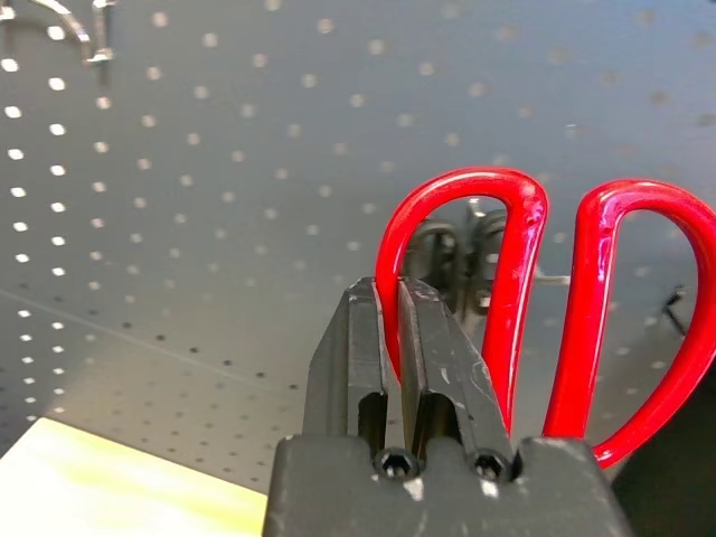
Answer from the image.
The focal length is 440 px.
Please determine how far apart pixel (581, 17) and pixel (667, 284) are. (Unit: centimetres) 14.3 cm
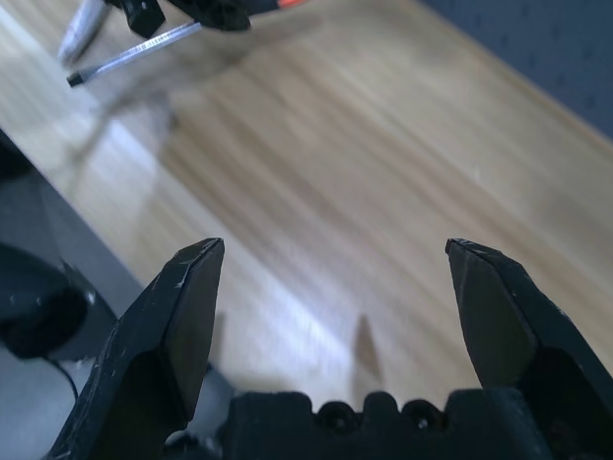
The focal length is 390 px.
Please determine how far apart pixel (52, 255) and pixel (582, 156) are. (Unit: centimetres) 90.3 cm
